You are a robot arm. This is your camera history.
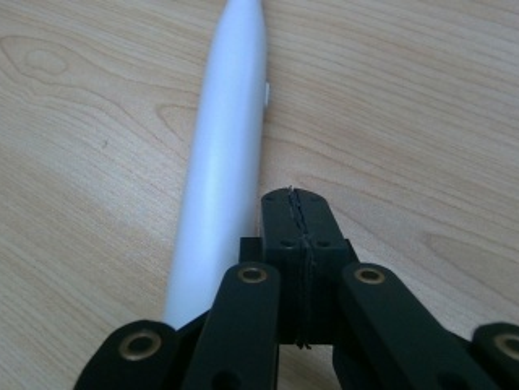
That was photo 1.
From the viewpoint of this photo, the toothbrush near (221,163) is 0.122m away.
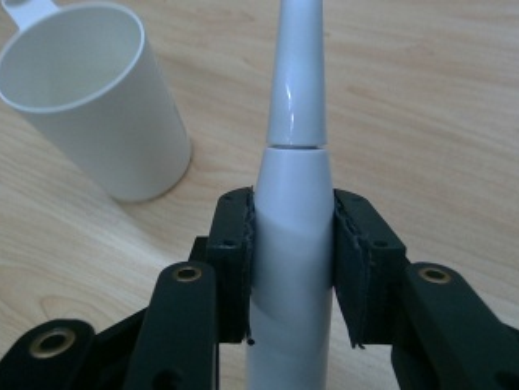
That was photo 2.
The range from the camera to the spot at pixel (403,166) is 0.229m.
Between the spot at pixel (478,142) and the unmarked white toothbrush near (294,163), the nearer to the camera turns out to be the unmarked white toothbrush near (294,163).
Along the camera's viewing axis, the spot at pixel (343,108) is 0.257m out.
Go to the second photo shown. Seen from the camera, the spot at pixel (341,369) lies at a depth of 0.178m.
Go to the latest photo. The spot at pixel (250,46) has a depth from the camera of 0.301m.
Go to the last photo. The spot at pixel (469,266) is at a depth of 0.194m.
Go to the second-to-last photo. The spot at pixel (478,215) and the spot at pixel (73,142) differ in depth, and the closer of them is the spot at pixel (478,215).
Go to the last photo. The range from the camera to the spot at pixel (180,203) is 0.235m.
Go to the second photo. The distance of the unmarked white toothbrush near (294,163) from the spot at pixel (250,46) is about 0.246m.
